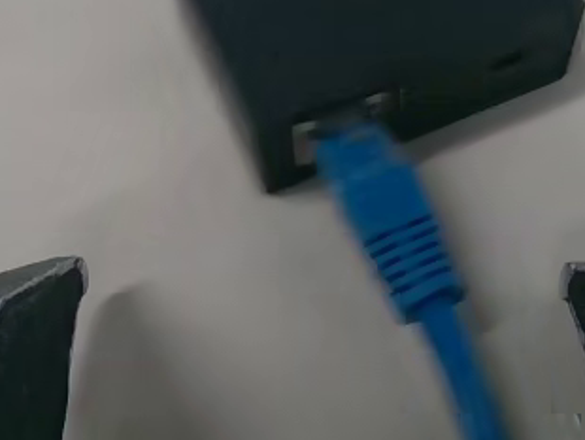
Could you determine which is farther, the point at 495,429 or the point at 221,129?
the point at 221,129

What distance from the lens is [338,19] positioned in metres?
0.11

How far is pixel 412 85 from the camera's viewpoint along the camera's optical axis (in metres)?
0.11

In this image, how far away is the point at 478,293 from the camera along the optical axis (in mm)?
105

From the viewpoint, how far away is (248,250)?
112mm

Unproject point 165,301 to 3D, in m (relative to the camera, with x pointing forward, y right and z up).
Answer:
(0.109, -0.019, -0.012)

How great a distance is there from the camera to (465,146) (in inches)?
4.64

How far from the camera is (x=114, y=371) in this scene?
10.4cm

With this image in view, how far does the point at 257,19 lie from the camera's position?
0.373 ft

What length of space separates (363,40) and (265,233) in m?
0.03

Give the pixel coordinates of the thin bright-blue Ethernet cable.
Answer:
(404, 231)

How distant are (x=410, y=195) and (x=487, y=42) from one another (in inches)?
1.02

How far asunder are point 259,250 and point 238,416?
25mm

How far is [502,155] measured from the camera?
4.58 inches

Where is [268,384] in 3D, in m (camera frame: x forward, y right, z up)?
(0.101, -0.003, -0.022)

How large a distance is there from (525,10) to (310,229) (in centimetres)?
4.6
